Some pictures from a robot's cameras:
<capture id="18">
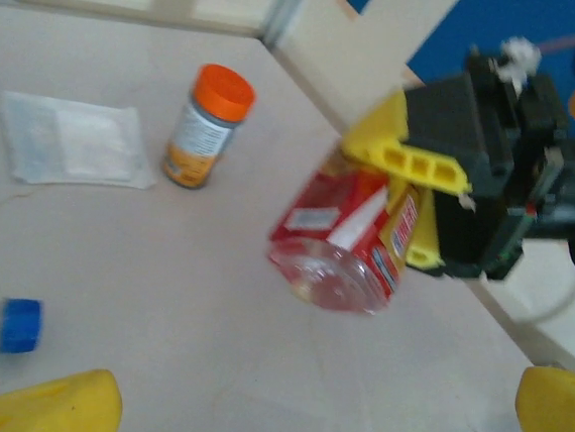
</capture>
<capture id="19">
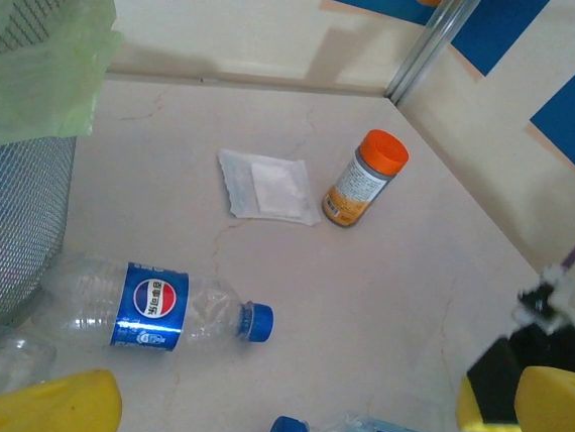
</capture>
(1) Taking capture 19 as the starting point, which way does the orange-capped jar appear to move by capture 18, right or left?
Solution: left
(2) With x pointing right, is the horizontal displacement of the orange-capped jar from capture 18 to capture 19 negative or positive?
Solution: positive
